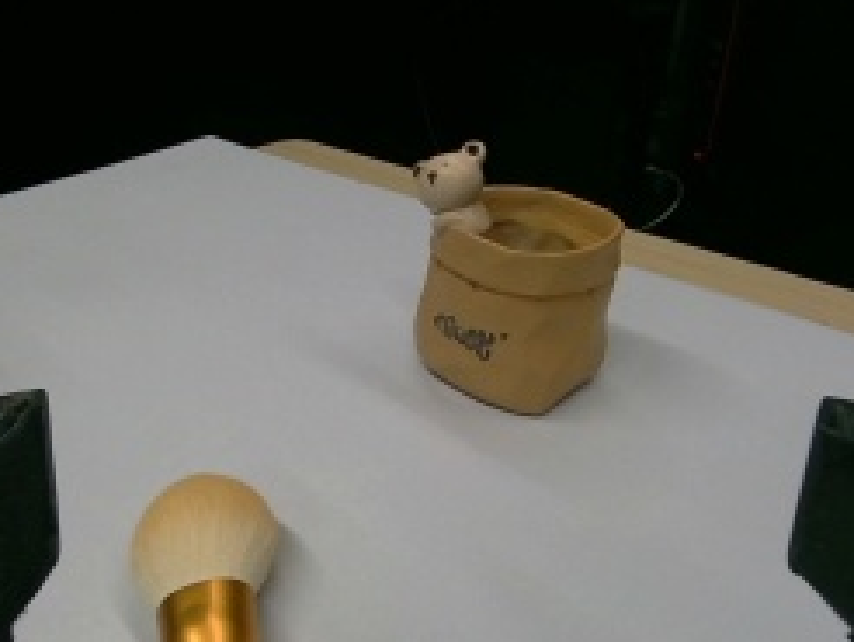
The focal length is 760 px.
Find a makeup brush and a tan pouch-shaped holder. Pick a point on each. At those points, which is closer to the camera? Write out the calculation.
Makeup brush: at (206, 609), depth ≈ 21.4 cm
Tan pouch-shaped holder: at (518, 296), depth ≈ 29.4 cm
Comparison: 21.4 < 29.4
Closer to the camera: makeup brush
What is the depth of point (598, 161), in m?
1.408
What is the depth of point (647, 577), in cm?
24.4
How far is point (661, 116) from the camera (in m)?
1.560
